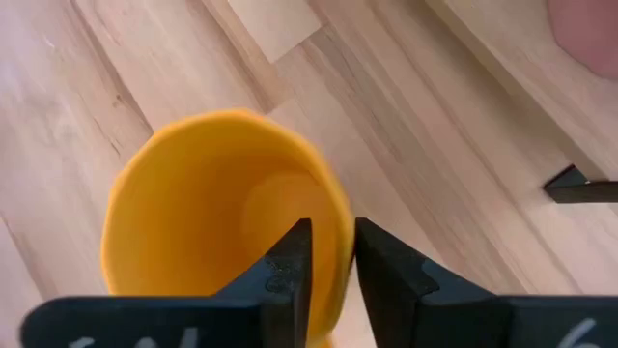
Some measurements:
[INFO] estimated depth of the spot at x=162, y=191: 124 mm
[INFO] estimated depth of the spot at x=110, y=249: 110 mm
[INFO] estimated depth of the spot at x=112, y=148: 223 mm
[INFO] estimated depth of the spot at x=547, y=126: 143 mm
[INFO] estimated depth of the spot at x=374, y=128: 193 mm
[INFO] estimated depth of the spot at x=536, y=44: 137 mm
